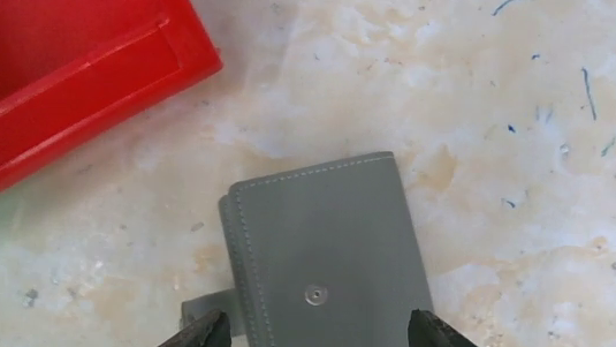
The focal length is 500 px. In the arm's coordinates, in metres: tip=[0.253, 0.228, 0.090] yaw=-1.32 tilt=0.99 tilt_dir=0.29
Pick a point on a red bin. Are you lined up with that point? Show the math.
Red bin: at (6, 59)
Going straight down, the gripper lands at: (331, 315)
Offset right in the image ≈ -0.153 m
Offset up in the image ≈ 0.119 m
Image right, in the arm's axes = (cos(yaw), sin(yaw)) = (cos(-1.32), sin(-1.32)) = (0.248, -0.969)
Image up, in the arm's axes = (-sin(yaw), cos(yaw)) = (0.969, 0.248)
Move = offset right * image right + offset up * image up = -0.153 * (0.248, -0.969) + 0.119 * (0.969, 0.248) = (0.077, 0.178) m
Target = tip + move = (0.253, 0.228) + (0.077, 0.178) = (0.330, 0.406) m
Distance to move = sqrt(0.077^2 + 0.178^2) = 0.194 m
Lined up (within 0.02 m)? 0.194 >= 0.02, so no
